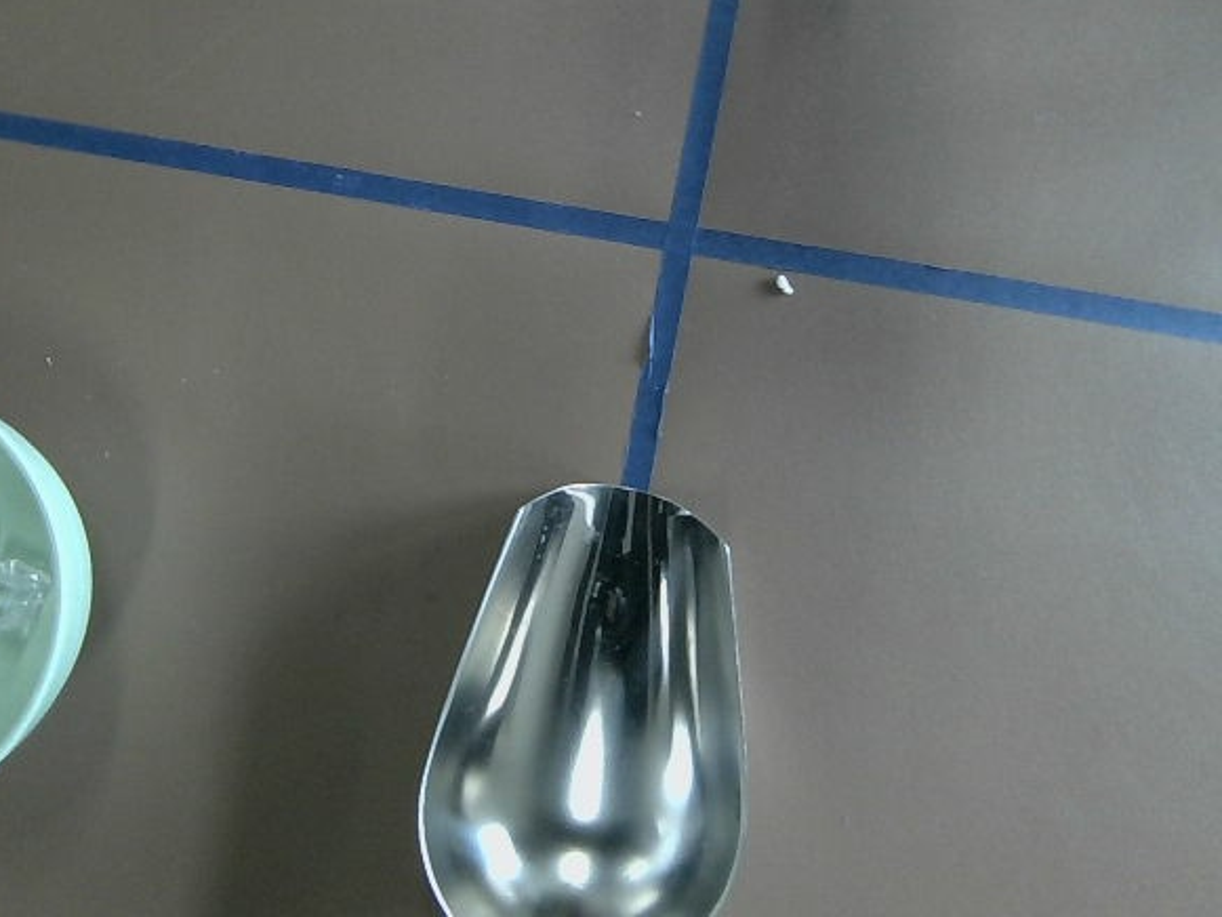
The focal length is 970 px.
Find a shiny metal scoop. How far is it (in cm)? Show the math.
Location: (583, 779)
Edges: (449, 700), (739, 700)
Size in pixels = 739 - 449 = 290 px
True size ~ 9.3 cm
Depth = focal length * true size / size in pixels = 970 * 9.3 / 290 = 31.1 cm
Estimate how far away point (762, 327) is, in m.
0.340
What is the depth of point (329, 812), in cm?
33.4
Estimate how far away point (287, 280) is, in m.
0.347
